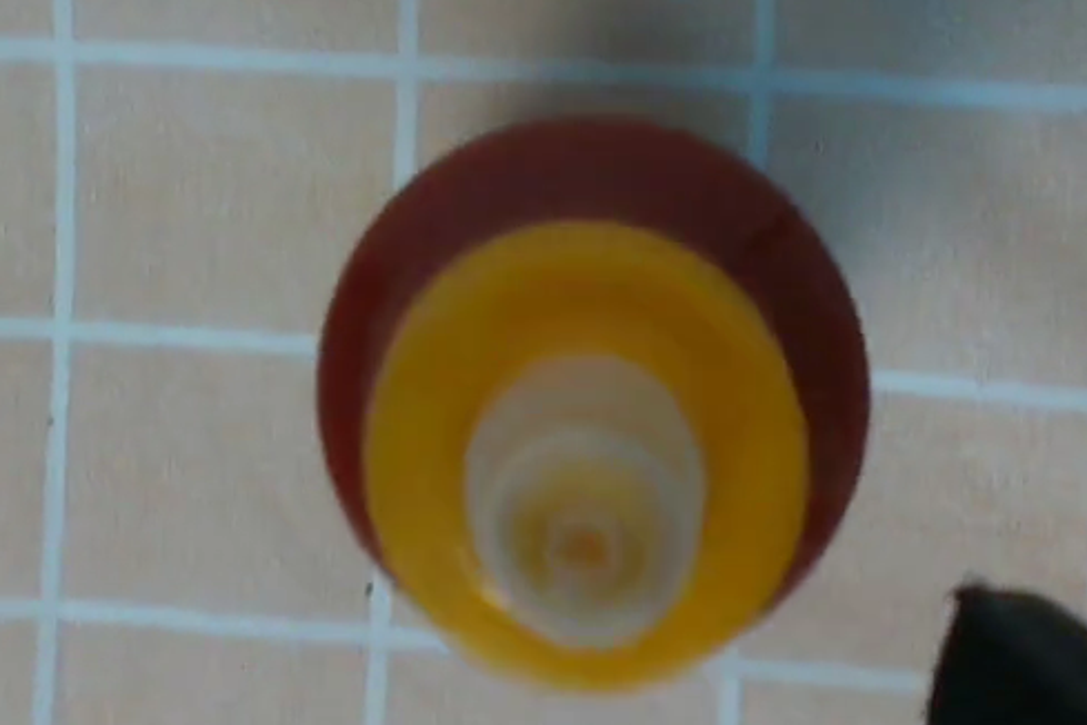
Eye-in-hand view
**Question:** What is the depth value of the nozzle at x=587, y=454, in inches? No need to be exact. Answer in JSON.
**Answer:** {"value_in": 5}

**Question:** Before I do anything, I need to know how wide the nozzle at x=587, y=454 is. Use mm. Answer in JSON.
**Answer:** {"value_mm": 15}

